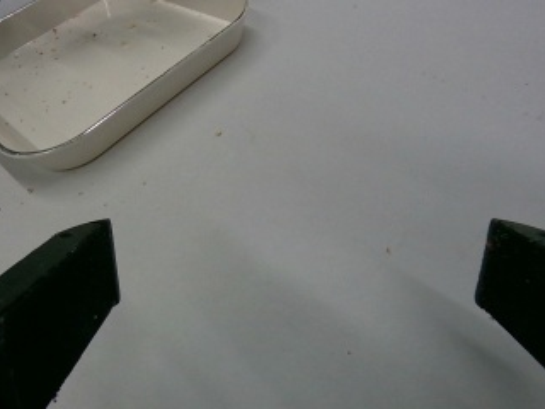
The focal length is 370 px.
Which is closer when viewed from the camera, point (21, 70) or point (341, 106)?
point (341, 106)

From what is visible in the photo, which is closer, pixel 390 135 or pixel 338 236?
pixel 338 236

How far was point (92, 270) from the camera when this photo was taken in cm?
7.9

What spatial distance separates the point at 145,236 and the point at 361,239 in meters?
0.081

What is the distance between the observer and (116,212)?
150 mm

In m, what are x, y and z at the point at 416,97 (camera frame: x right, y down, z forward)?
(0.064, -0.048, 0.167)

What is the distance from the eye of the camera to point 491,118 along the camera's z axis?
0.508ft

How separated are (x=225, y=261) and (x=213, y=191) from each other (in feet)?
0.108

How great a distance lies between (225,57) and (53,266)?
0.548 ft

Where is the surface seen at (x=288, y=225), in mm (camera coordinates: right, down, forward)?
(6, 8, 137)

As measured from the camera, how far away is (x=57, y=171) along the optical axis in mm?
169

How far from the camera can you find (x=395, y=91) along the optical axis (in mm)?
171

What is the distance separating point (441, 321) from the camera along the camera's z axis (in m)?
0.111

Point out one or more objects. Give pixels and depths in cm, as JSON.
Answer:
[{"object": "tray", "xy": [149, 103], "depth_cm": 17.2}]

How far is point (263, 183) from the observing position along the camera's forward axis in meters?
0.150

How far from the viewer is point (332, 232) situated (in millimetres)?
133

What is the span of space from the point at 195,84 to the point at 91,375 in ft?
0.470
